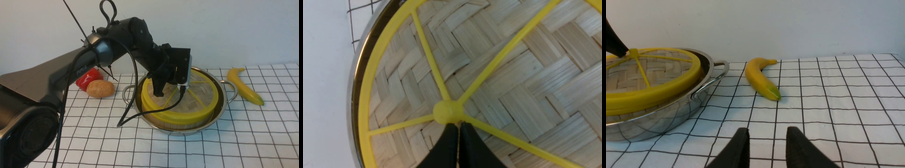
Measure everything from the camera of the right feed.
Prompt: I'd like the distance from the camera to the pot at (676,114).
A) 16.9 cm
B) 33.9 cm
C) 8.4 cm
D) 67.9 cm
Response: B)

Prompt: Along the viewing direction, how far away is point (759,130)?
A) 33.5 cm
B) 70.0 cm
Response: A)

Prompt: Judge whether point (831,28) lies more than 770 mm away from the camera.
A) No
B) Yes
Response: A)

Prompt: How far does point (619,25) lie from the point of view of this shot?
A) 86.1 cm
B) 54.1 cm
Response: B)

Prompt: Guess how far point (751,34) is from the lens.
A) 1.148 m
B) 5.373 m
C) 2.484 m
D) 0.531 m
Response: D)

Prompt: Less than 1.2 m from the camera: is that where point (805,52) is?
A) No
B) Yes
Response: B)

